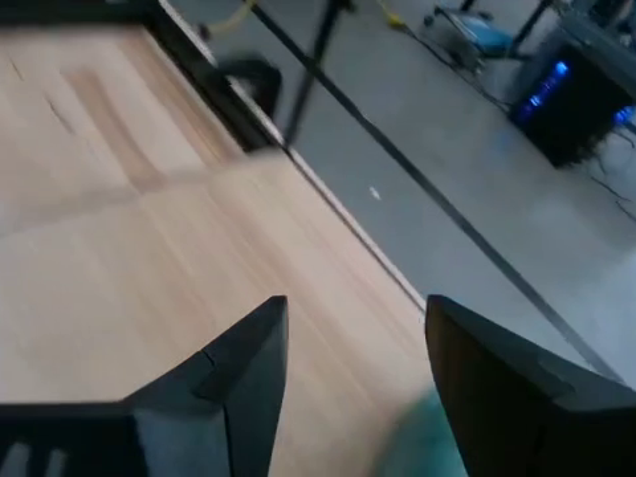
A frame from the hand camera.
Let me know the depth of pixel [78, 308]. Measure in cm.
19 centimetres
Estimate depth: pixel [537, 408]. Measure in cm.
6 centimetres
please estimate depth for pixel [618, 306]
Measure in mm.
1896 millimetres
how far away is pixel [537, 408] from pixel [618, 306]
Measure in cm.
227 centimetres
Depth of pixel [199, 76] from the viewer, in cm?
37 centimetres
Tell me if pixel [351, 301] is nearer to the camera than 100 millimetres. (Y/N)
N
